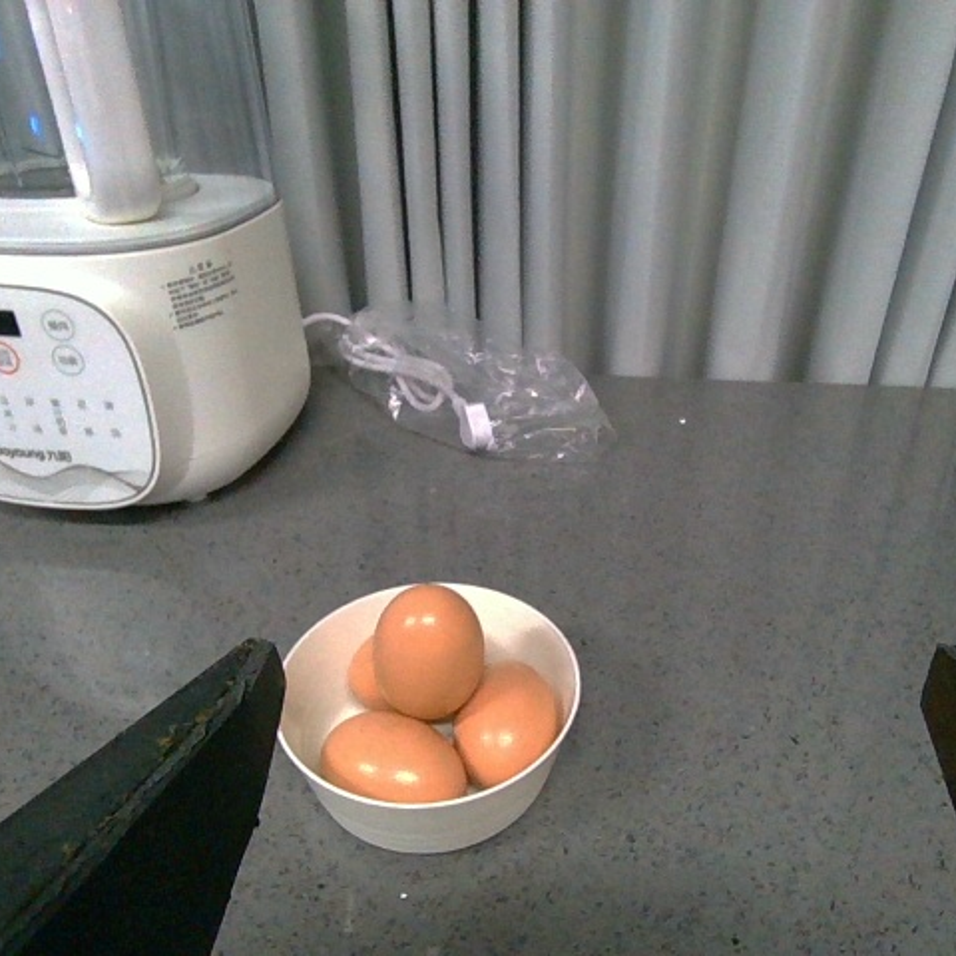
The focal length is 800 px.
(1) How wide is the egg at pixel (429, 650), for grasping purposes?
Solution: 44 millimetres
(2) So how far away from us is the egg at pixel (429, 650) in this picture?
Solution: 297 millimetres
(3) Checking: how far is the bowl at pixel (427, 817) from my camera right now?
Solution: 275 millimetres
